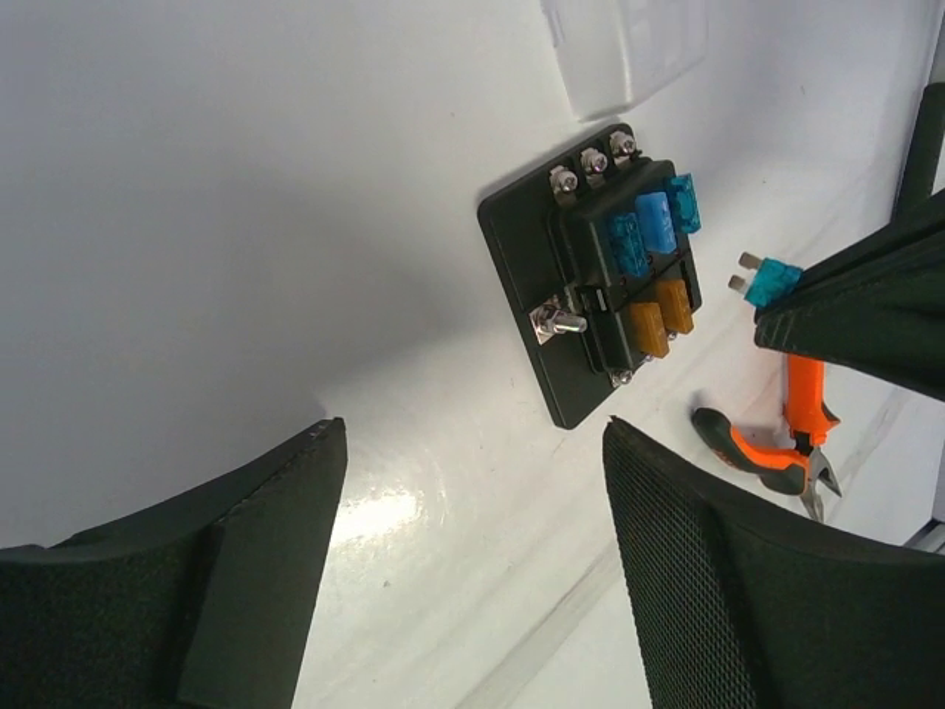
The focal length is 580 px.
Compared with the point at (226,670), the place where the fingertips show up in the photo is higher.
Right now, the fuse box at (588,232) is 7.4 cm from the gripper tips.
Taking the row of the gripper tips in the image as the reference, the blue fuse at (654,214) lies above it.
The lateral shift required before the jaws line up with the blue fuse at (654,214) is 6.3 cm right.
